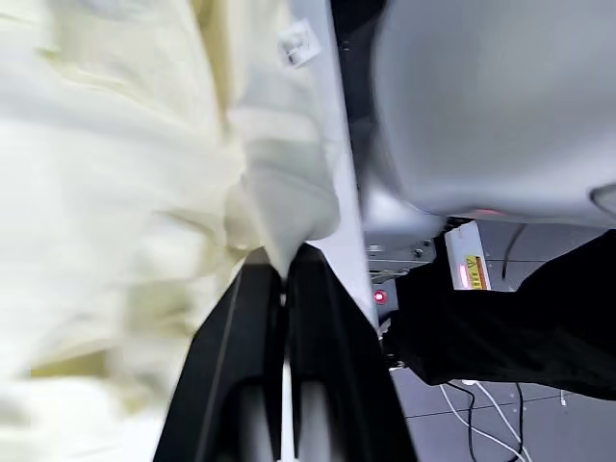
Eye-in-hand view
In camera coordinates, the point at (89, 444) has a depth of eleven centimetres.
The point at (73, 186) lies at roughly thirteen centimetres from the camera.
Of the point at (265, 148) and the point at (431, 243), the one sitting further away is the point at (431, 243).
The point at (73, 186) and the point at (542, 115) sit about twenty-two centimetres from each other.
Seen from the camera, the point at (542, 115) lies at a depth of thirteen centimetres.
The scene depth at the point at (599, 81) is twelve centimetres.
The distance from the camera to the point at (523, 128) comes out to fourteen centimetres.
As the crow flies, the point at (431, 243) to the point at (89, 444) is thirty-one centimetres.
